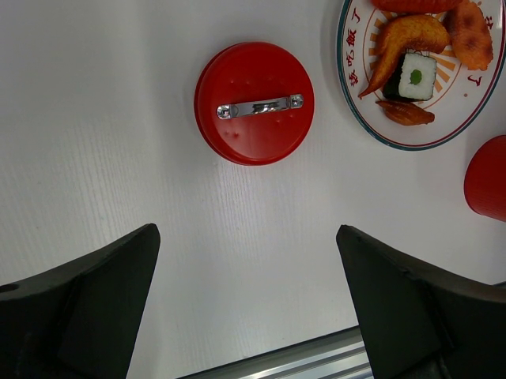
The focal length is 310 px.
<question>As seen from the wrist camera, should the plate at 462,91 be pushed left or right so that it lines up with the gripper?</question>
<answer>Left</answer>
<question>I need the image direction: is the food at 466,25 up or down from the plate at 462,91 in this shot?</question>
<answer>Up</answer>
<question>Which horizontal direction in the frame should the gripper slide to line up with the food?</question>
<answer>Right</answer>
